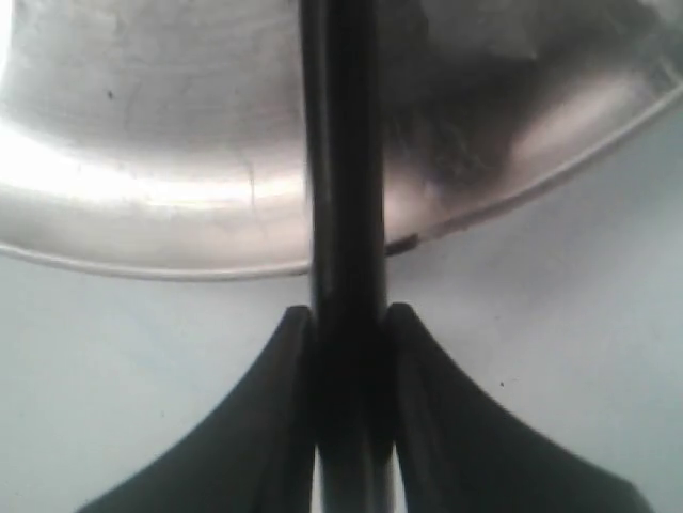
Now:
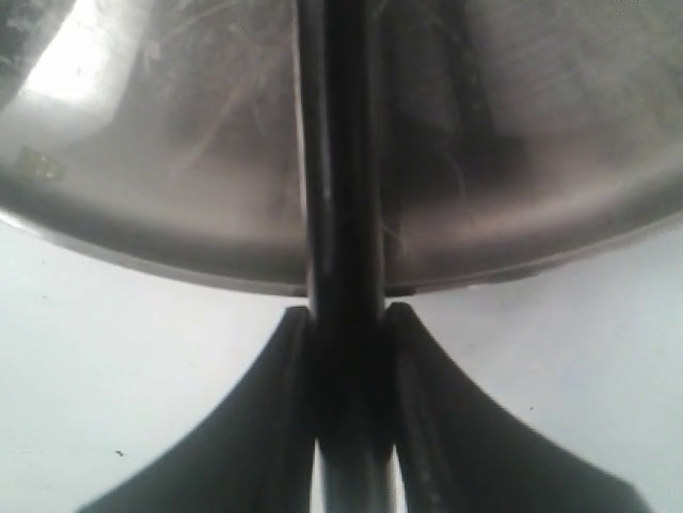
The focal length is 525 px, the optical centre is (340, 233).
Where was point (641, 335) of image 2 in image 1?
hidden
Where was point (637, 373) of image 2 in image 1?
hidden
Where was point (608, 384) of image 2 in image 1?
hidden
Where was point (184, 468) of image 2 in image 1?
on the gripper
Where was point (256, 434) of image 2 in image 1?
on the gripper
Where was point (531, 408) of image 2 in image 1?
hidden
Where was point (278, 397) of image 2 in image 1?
on the gripper
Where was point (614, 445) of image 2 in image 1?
hidden
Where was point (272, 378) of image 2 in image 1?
on the gripper
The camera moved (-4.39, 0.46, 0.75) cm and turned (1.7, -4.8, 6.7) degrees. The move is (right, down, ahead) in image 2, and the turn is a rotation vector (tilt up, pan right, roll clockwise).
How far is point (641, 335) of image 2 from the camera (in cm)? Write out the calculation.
In image 1: hidden, so can't triangulate
Depth ≈ 14.4 cm
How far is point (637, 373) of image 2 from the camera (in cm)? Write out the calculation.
In image 1: hidden, so can't triangulate
Depth ≈ 15.0 cm
